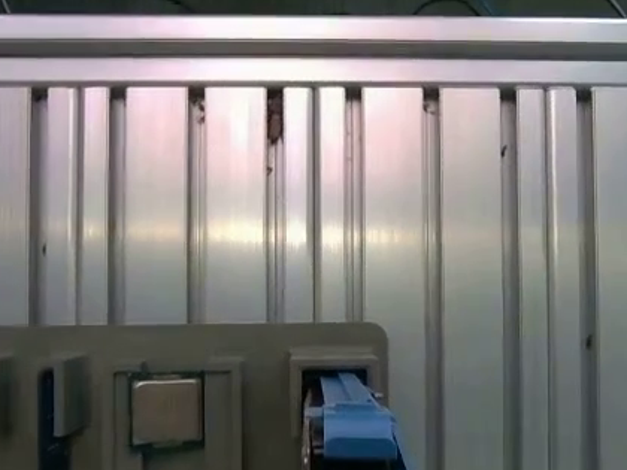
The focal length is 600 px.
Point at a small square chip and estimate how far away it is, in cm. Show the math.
Position in the image: (167, 409)
Edges: (166, 375), (166, 446)
Size in pixels = 446 − 375 = 71 px
Real size ≈ 3.4 cm
Distance = focal length × real size / size in pixels = 600 × 3.4 / 71 = 28.7 cm
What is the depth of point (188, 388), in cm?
28.1
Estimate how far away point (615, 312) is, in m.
0.303
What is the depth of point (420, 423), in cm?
29.8
